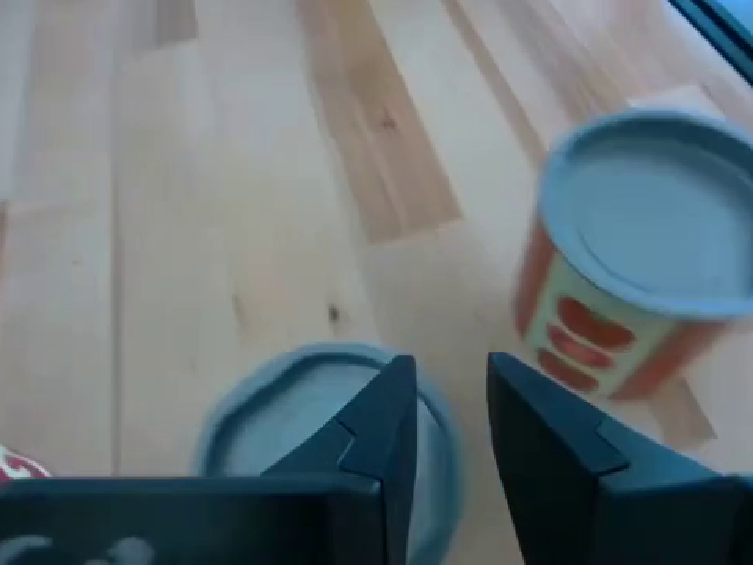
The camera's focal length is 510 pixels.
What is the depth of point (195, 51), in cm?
25.2
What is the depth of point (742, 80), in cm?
21.6
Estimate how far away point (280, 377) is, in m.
0.164
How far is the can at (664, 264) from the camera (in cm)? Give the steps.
Actual size ≈ 6.0 cm
Opposite edges: (574, 134), (715, 337)
Size in the image = √((715 - 574)² + (337 - 134)²) = 247 px
Depth = focal length × actual size / size in the image = 510 × 6.0 / 247 = 12.4 cm
